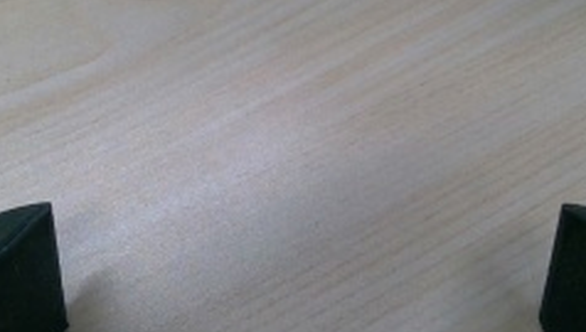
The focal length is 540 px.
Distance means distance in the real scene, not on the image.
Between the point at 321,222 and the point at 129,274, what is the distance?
46 millimetres

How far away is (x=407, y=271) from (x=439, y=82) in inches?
2.09

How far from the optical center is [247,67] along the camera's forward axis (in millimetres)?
145

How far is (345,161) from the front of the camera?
13.3cm

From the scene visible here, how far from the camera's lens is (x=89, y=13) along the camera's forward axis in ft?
0.495

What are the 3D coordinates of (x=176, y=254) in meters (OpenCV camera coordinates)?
(-0.027, 0.021, 0.122)

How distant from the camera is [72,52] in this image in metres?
0.143

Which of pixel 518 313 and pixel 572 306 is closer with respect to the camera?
pixel 572 306

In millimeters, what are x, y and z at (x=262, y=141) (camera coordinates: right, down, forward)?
(-8, -6, 133)

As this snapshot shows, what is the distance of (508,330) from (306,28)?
9.3 centimetres

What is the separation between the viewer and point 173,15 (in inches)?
5.99

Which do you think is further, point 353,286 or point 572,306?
point 353,286

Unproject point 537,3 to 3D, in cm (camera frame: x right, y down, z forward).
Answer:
(7.1, -4.7, 16.4)

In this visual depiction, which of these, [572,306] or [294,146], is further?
[294,146]

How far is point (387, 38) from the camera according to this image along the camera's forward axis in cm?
15.3

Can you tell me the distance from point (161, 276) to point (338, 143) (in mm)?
54

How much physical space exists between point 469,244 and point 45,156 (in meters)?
0.106

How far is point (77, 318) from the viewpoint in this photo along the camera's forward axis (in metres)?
0.111

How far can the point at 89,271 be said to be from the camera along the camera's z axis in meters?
0.118

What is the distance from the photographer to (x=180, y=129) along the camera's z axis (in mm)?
134

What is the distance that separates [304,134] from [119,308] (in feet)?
0.199
